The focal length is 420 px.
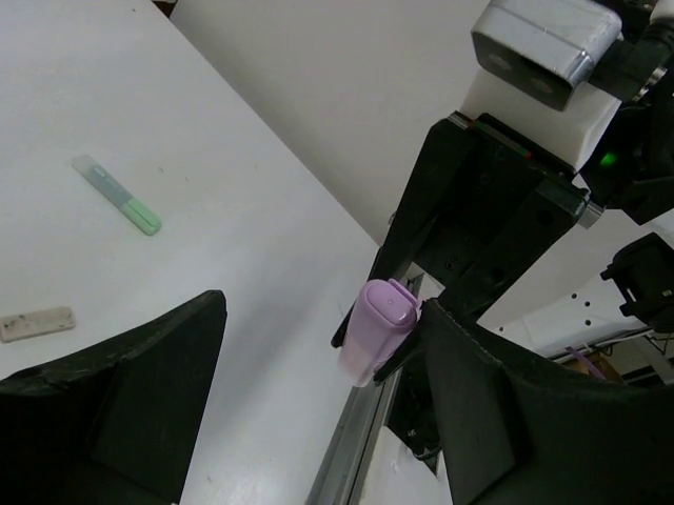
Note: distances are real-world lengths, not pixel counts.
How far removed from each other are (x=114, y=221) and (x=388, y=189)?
0.52 metres

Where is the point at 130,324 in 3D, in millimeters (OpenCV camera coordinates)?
(-211, 70, 419)

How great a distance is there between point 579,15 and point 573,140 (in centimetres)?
5.2

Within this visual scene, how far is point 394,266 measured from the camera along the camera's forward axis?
0.20m

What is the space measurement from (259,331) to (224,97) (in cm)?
45.3

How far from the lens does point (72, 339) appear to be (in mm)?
375

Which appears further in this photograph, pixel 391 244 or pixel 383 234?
pixel 383 234

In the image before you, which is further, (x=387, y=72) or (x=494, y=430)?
(x=387, y=72)

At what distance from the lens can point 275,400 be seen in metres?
0.49

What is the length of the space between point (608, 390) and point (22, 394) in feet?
0.27

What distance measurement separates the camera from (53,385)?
0.210 ft

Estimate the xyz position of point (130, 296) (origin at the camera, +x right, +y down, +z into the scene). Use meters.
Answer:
(-0.219, 0.042, 0.434)

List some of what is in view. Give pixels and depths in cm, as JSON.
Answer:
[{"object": "beige eraser", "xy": [37, 324], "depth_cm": 35.5}, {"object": "pale-green marker", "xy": [118, 196], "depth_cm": 47.4}]

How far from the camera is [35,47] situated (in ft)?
1.69

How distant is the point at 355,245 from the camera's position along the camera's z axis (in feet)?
2.57

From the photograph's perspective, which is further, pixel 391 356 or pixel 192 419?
pixel 391 356

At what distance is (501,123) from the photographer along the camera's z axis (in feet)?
0.61

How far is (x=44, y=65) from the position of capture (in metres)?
0.51
